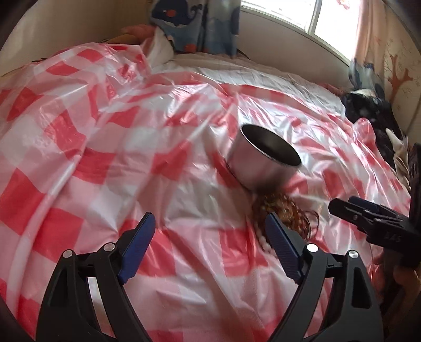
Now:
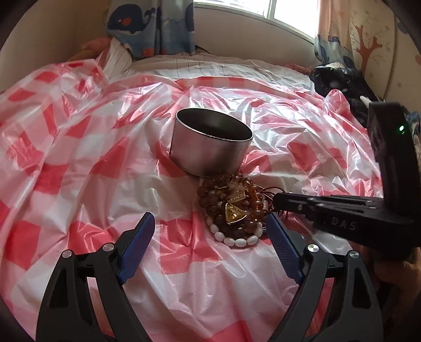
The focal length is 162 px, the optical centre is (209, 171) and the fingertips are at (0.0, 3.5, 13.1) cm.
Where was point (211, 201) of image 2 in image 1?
[262, 216]
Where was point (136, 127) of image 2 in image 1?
[196, 132]
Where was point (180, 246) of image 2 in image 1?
[238, 253]
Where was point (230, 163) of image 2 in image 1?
[280, 183]
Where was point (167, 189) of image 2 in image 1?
[225, 199]
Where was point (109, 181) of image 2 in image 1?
[169, 182]
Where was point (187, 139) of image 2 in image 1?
[248, 155]
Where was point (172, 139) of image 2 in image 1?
[232, 151]
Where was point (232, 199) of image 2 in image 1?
[282, 217]
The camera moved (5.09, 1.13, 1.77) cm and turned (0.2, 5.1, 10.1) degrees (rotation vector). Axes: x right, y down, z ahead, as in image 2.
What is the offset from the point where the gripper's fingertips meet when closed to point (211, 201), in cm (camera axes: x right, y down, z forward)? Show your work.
Match in image 1: (262, 216)
Lens distortion: too large to triangulate
Estimated depth ≈ 15.6 cm
Right of the camera = (x - centre x) · depth / focal length = (211 - 209) · 15.6 / 162 = 0.2 cm
Down from the camera = (y - centre y) · depth / focal length = (201 - 171) · 15.6 / 162 = 2.9 cm
Offset = (right, down, depth) - fingertips = (0.2, 2.9, 15.6) - (0.0, 3.5, 13.1) = (0.2, -0.6, 2.5) cm
If I closed now, would that point be between the fingertips? no
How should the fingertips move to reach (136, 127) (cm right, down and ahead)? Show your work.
Match in image 1: (196, 132)
Lens distortion: too large to triangulate
Estimated depth ≈ 19.8 cm
Right of the camera ≈ -9.9 cm
Down from the camera ≈ -5.9 cm
Offset = (right, down, depth) - fingertips = (-9.9, -5.9, 19.8) - (0.0, 3.5, 13.1) = (-9.9, -9.4, 6.7) cm
If I closed now, would that point be between the fingertips? no
